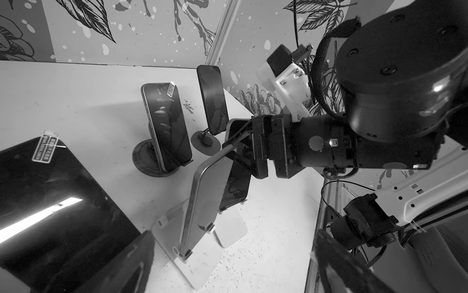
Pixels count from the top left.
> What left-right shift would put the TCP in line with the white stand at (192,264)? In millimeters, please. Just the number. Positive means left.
58
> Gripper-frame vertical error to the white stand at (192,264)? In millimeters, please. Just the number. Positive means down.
173
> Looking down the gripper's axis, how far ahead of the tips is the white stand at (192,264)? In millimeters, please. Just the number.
83
